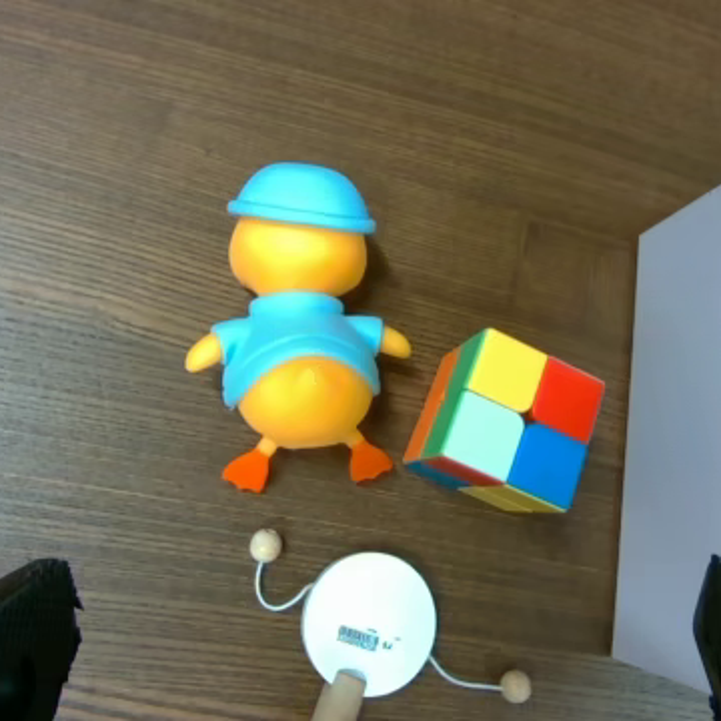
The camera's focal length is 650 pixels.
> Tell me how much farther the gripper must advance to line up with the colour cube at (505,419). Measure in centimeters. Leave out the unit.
12.0
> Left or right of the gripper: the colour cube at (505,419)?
right
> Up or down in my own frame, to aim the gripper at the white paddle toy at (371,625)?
down
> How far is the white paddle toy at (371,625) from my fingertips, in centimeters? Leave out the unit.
15.4
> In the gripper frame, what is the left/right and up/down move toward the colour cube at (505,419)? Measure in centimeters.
4.0 right; 4.3 down
